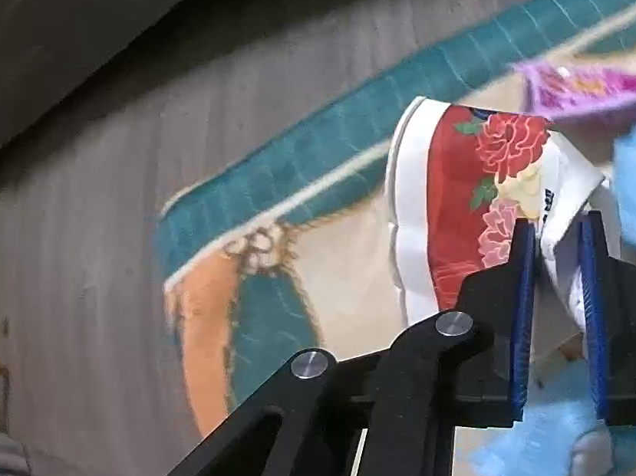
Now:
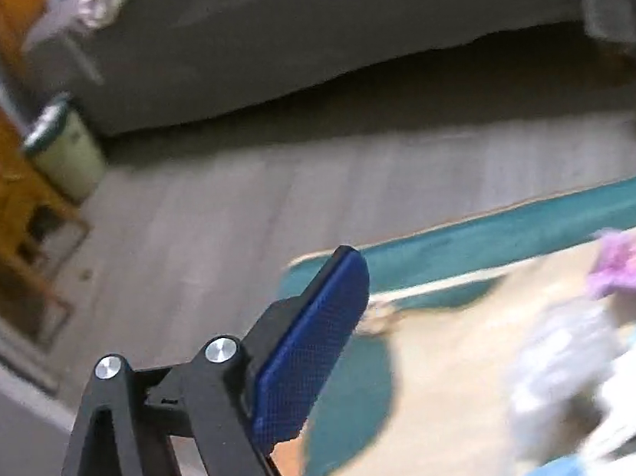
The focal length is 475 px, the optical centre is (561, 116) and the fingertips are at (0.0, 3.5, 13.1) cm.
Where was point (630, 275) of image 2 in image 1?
[572, 102]
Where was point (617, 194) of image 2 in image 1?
[523, 15]
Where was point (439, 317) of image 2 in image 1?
[342, 222]
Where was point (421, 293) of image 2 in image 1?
[312, 197]
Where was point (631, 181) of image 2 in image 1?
out of view
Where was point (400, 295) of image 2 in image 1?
[287, 207]
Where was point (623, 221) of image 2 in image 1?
[540, 44]
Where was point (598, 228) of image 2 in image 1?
[511, 59]
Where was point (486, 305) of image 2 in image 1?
[397, 187]
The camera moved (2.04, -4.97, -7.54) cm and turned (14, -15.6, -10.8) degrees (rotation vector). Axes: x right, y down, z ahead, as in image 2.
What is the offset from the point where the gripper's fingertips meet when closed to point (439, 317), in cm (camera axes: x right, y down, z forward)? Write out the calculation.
Match in image 1: (342, 222)
Lens distortion: too large to triangulate
Depth by eye: about 32.2 cm
Right of the camera: about -9.1 cm
Down from the camera: about 15.0 cm
From the fingertips = (right, down, depth) - fingertips = (-9.1, 15.0, 32.2) - (0.0, 3.5, 13.1) = (-9.1, 11.5, 19.1) cm
If I closed now, would that point be between the fingertips? no
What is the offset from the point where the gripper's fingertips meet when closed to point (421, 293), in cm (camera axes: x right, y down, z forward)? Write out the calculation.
Match in image 1: (312, 197)
Lens distortion: too large to triangulate
Depth by eye: about 33.5 cm
Right of the camera: about -10.7 cm
Down from the camera: about 13.7 cm
From the fingertips = (right, down, depth) - fingertips = (-10.7, 13.7, 33.5) - (0.0, 3.5, 13.1) = (-10.7, 10.2, 20.4) cm
If I closed now, would that point be between the fingertips? no
